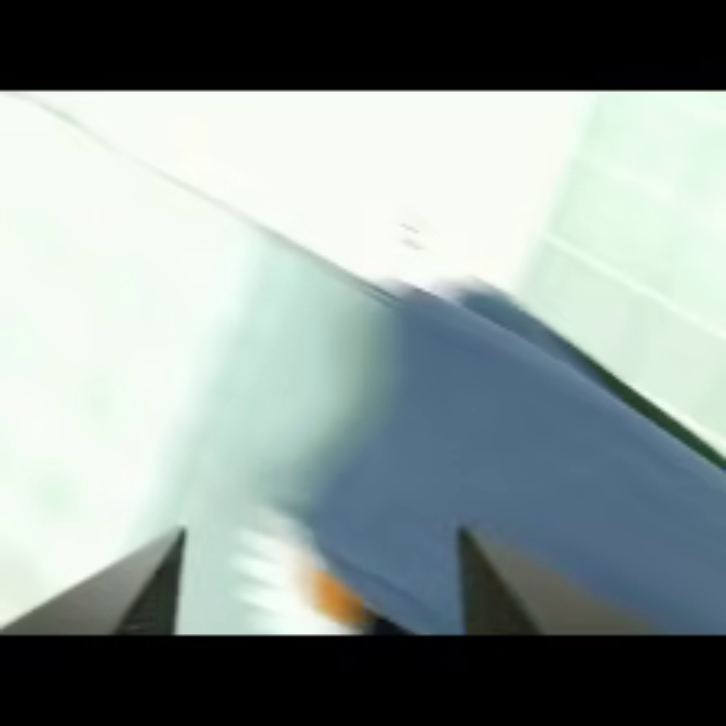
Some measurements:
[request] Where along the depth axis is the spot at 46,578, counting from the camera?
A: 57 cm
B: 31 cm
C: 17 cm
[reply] A
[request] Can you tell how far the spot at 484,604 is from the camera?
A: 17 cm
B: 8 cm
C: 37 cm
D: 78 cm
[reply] A
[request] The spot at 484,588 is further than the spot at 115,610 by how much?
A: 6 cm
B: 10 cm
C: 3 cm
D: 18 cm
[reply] C
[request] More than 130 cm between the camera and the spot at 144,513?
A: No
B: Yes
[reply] A
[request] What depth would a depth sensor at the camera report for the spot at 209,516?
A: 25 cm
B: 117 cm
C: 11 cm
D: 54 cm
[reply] D
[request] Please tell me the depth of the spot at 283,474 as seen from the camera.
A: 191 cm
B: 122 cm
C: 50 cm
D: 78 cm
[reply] C
